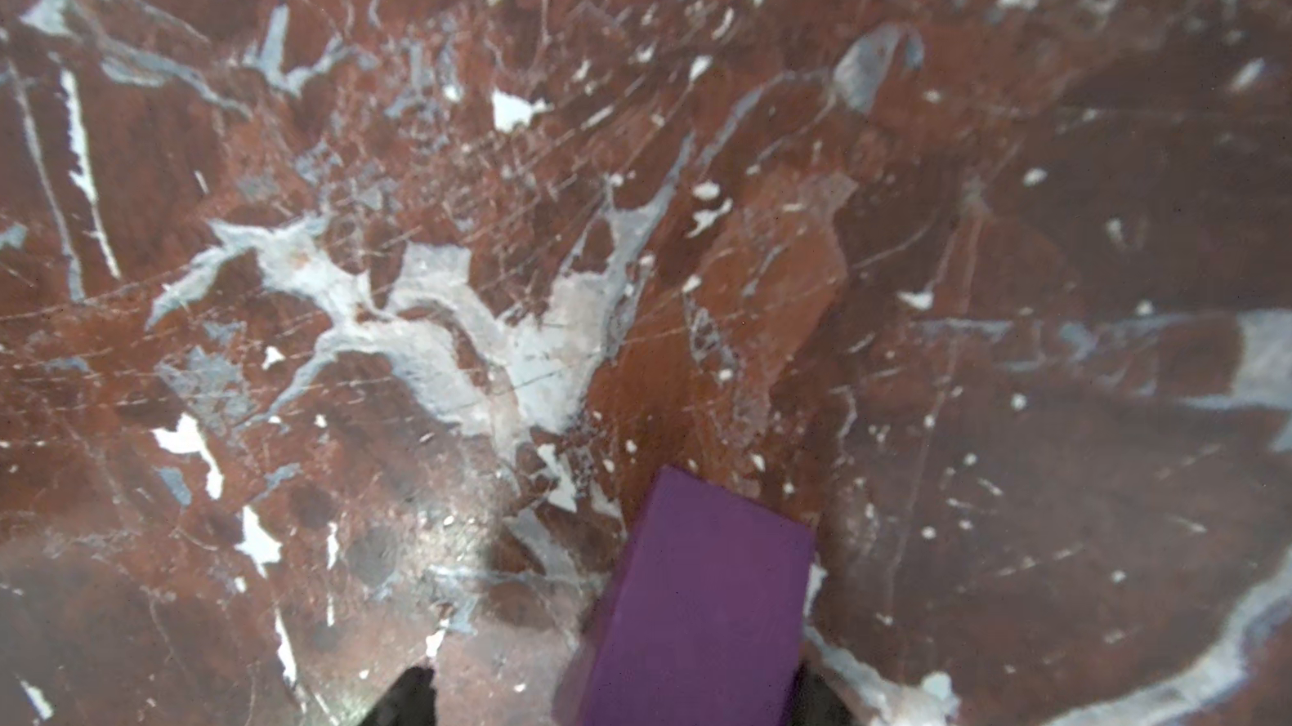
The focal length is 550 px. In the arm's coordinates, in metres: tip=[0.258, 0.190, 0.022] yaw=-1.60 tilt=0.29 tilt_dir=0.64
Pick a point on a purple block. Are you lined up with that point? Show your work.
Purple block: pixel (673, 696)
Going straight down, the gripper lands at: (598, 678)
Gap right in the image ≈ 0.014 m
Gap up in the image ≈ 0.010 m (as if seen from straight overhead; perspective puts the point's pixel below the landing spot)
Image right, in the arm's axes = (cos(yaw), sin(yaw)) = (cos(-1.60), sin(-1.60)) = (-0.029, -1.000)
Image up, in the arm's axes = (-sin(yaw), cos(yaw)) = (1.000, -0.029)
Move = gap right * image right + gap up * image up = 0.014 * (-0.029, -1.000) + 0.010 * (1.000, -0.029) = (0.010, -0.014) m
Goal = tip + move = (0.258, 0.190) + (0.010, -0.014) = (0.268, 0.176) m
Distance to move = sqrt(0.010^2 + (-0.014)^2) = 0.017 m
Lined up (within 0.02 m)? 0.017 < 0.02, so yes
